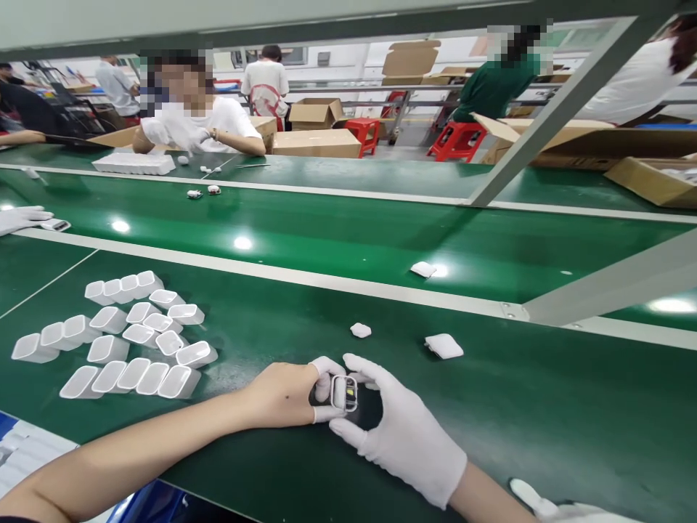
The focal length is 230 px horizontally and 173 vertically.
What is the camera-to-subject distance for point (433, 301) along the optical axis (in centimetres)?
46.9

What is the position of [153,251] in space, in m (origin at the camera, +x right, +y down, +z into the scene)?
(-0.435, -0.030, 0.423)

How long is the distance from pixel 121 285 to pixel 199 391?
0.870ft

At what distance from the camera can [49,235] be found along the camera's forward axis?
1.279 ft

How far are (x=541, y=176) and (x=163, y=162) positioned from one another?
131.0 cm

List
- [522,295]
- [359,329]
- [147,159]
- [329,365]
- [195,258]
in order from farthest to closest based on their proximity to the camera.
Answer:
[147,159] > [522,295] > [195,258] > [359,329] > [329,365]

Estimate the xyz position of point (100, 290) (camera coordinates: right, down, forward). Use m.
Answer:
(-0.419, 0.066, 0.293)

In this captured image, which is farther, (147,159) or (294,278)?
(147,159)

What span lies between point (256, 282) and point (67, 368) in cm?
33.8

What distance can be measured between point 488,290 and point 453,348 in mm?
188

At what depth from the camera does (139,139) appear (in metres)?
0.739

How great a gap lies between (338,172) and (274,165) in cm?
26.8

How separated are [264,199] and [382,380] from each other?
31.26 inches

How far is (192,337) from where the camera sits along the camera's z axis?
1.015ft

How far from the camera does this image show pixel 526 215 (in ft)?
2.515

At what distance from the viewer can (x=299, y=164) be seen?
88.5cm

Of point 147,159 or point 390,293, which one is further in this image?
point 147,159

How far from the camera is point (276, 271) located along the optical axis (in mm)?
451

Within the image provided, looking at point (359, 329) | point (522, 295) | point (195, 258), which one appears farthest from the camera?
point (522, 295)

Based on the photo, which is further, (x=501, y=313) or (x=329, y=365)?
(x=501, y=313)

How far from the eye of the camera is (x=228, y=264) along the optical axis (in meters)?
0.446

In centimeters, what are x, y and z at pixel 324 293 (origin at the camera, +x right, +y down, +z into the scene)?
(-4.6, 7.8, 43.3)

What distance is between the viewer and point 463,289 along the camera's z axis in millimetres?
501
